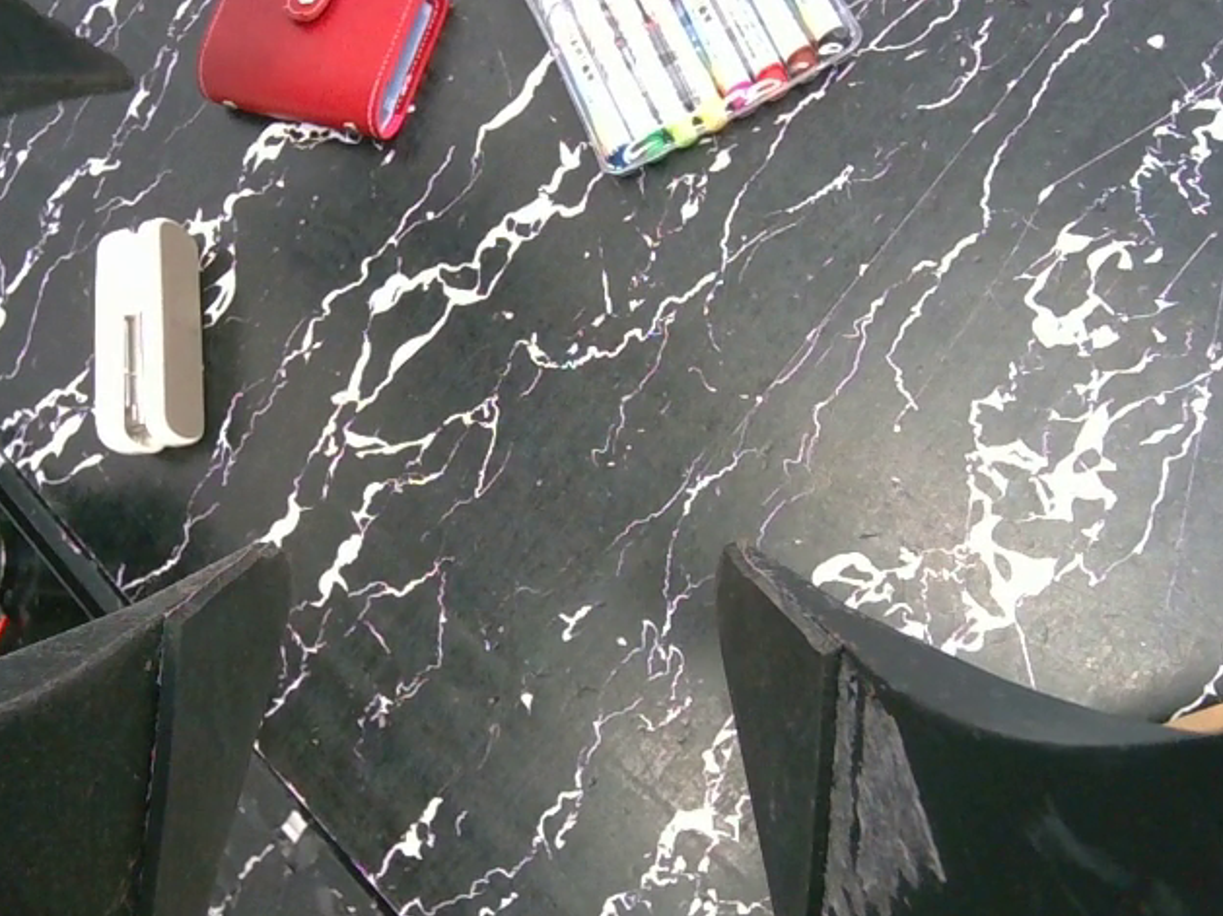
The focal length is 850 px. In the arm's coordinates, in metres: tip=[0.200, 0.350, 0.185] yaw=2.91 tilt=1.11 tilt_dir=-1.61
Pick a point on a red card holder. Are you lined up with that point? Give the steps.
Red card holder: at (312, 51)
Where the gripper would land if it went straight down: (677, 597)
Error right in the image ≈ -0.148 m
Error up in the image ≈ 0.240 m
Image right, in the arm's axes = (cos(yaw), sin(yaw)) = (cos(2.91), sin(2.91)) = (-0.973, 0.230)
Image up, in the arm's axes = (-sin(yaw), cos(yaw)) = (-0.230, -0.973)
Move = error right × image right + error up × image up = -0.148 × (-0.973, 0.230) + 0.240 × (-0.230, -0.973) = (0.089, -0.268) m
New position = tip + move = (0.200, 0.350) + (0.089, -0.268) = (0.289, 0.082) m
Distance to move = √(0.089² + (-0.268)²) = 0.282 m
Lined up (within 0.02 m)? 0.282 ≥ 0.02, so no
